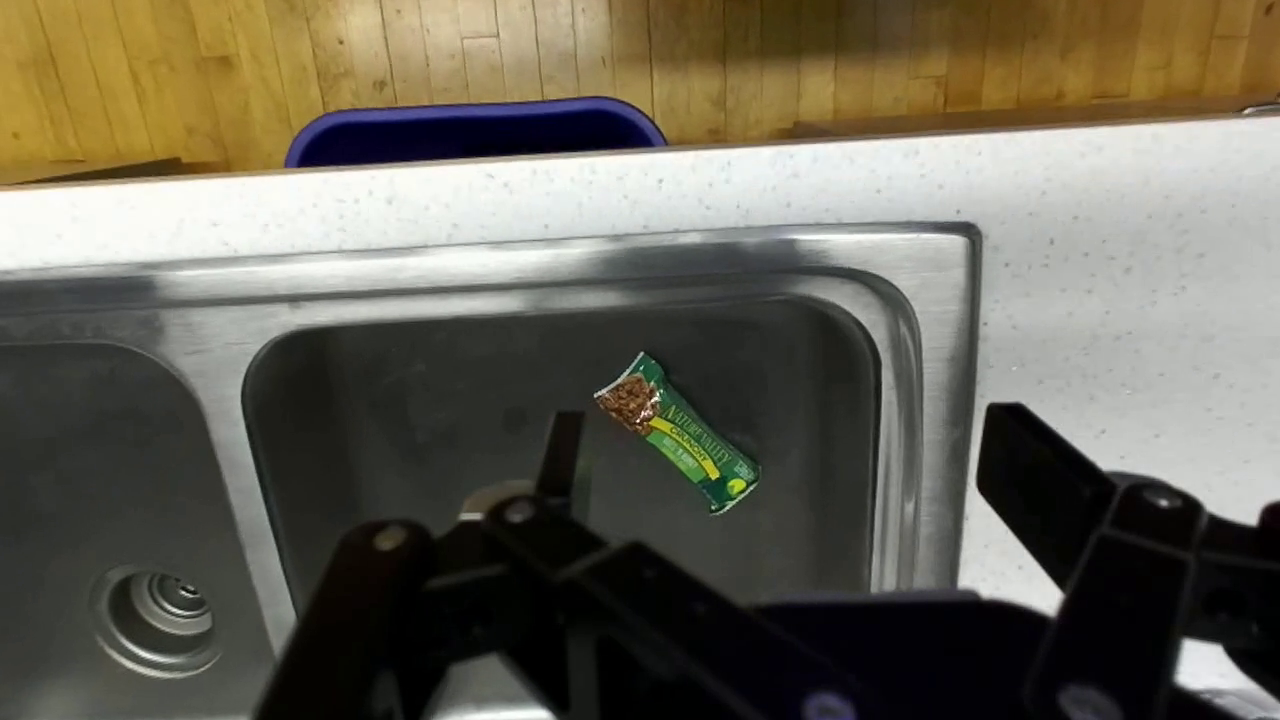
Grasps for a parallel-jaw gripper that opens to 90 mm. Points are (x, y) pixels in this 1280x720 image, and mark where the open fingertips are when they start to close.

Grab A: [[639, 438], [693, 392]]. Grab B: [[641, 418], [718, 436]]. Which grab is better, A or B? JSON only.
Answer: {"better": "A", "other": "too_narrow"}

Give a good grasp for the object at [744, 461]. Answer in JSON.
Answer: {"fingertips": [[660, 457], [715, 409]]}

